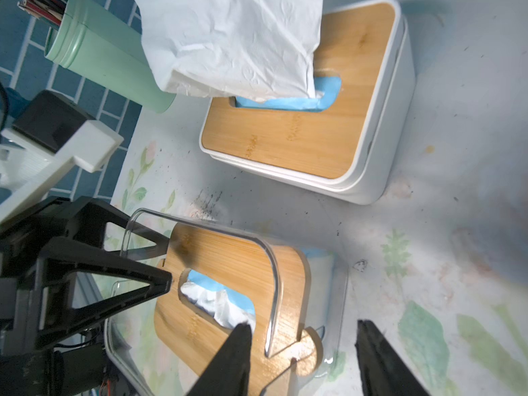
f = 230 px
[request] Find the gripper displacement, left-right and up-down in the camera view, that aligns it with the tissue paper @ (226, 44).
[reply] You point straight at the tissue paper @ (226, 44) after moving 4.7 centimeters to the left and 10.7 centimeters up.
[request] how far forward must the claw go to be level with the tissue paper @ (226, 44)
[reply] Counting only the direction the gripper points, the tissue paper @ (226, 44) is ahead of the jaw tips by 10.8 centimeters.
